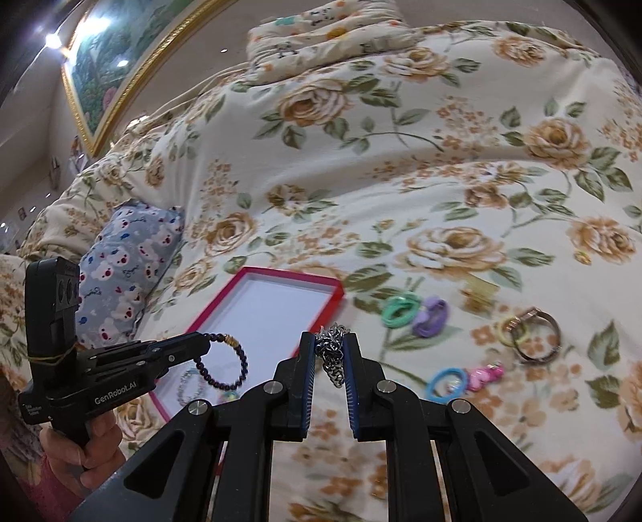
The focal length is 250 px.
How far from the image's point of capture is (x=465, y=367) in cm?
20.4

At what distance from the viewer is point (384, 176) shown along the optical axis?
0.512 metres

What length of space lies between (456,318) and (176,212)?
2.829 feet

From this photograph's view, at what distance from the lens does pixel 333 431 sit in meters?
0.207

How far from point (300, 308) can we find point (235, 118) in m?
0.515

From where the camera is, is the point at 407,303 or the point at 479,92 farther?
the point at 479,92

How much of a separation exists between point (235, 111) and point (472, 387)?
71.5 centimetres

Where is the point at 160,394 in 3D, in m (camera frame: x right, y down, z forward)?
(-0.270, 0.193, 0.303)

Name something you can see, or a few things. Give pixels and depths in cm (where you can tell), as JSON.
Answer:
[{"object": "bedspread", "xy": [461, 180], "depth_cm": 41.9}, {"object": "silver chain", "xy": [332, 357]}]

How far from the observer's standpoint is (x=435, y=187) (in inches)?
17.19

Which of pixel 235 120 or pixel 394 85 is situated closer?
pixel 394 85

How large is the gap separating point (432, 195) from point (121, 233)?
2.804 ft

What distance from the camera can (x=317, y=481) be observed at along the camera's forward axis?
16.8 centimetres

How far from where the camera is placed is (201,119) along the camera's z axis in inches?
21.16

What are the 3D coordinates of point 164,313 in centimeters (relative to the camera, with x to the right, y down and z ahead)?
(-41.6, 9.8, 53.4)

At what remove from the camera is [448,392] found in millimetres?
192

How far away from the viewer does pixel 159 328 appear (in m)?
0.496
